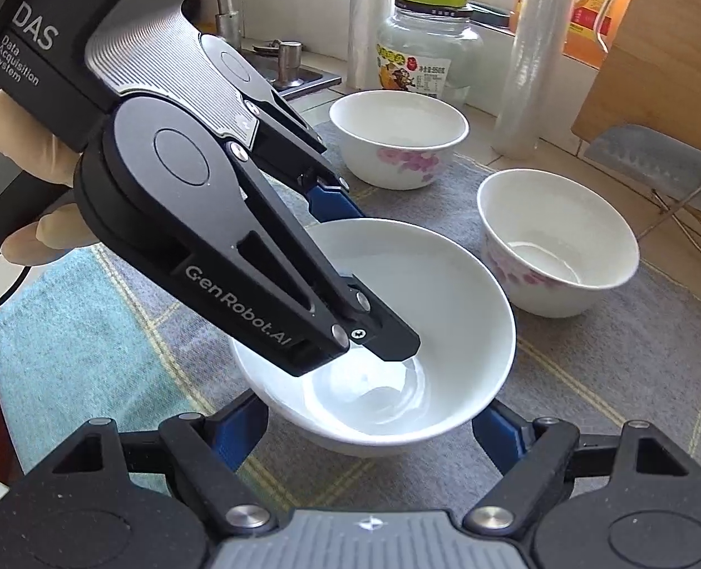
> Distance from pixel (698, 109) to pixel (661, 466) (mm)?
Around 330mm.
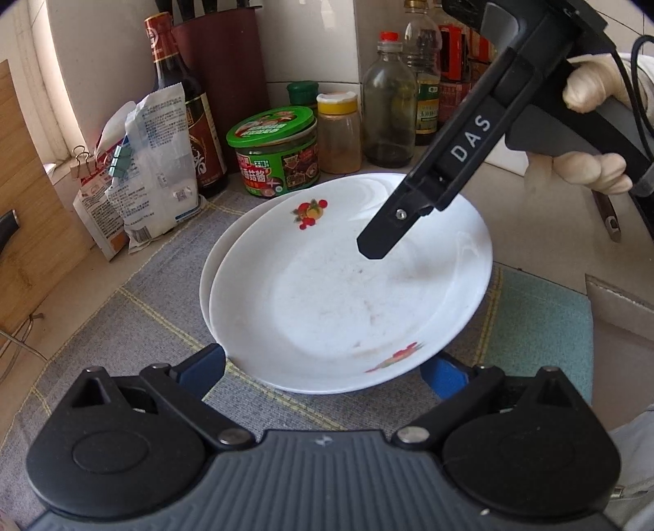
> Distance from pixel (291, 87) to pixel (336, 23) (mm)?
Around 105mm.
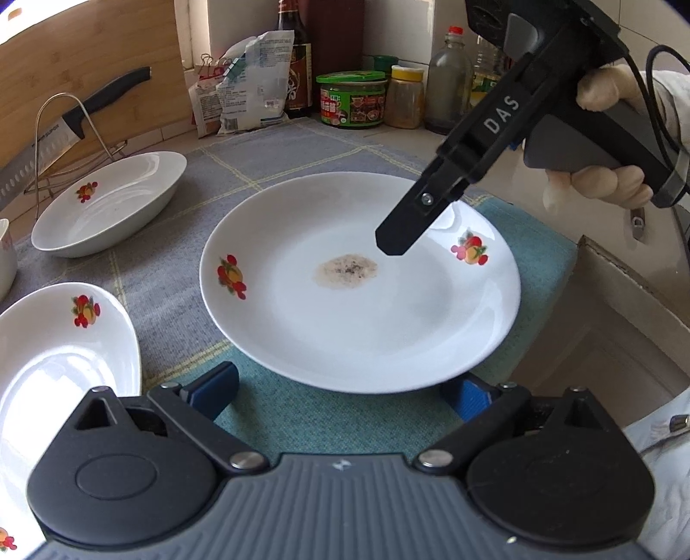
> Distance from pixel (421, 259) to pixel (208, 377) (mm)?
Around 150mm.
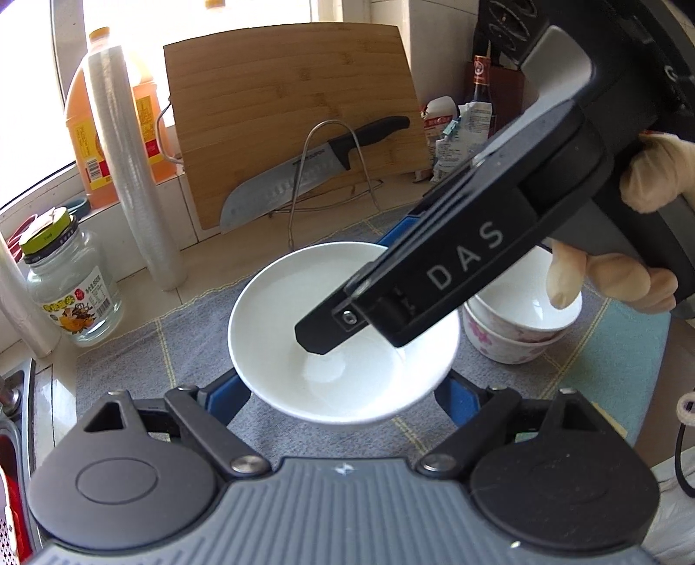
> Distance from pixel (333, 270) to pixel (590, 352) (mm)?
Around 279mm.
